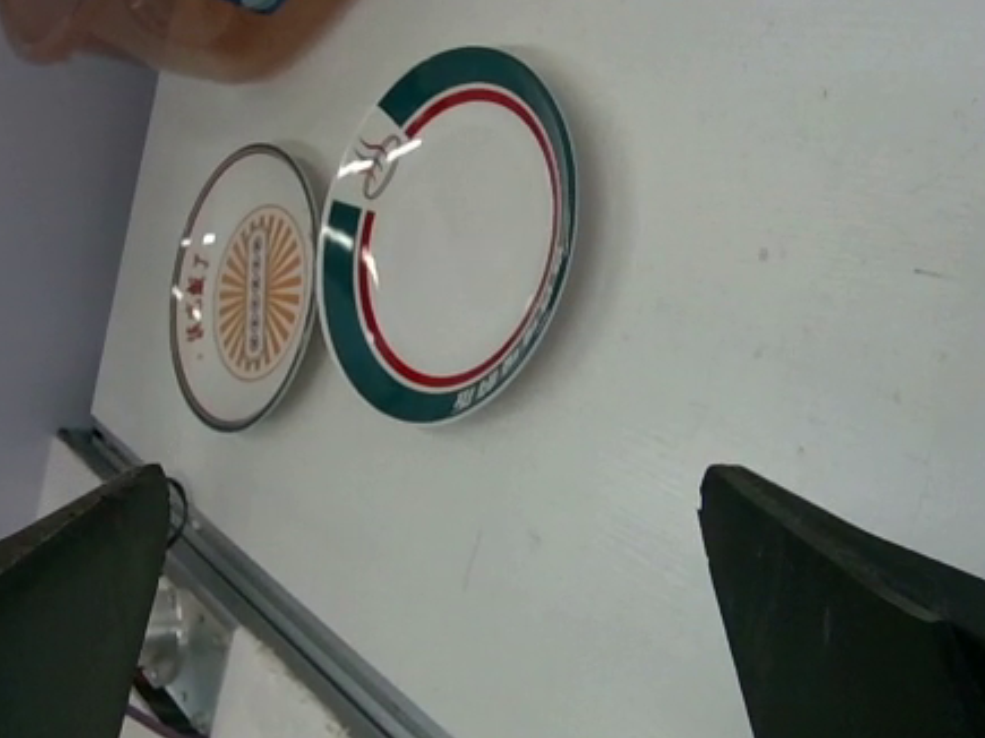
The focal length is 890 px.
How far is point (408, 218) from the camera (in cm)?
51.3
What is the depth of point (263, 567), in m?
0.590
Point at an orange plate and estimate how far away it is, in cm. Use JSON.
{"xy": [250, 286], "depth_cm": 63.0}
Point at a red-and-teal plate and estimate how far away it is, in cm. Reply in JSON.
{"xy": [456, 243], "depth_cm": 48.1}
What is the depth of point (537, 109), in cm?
42.8
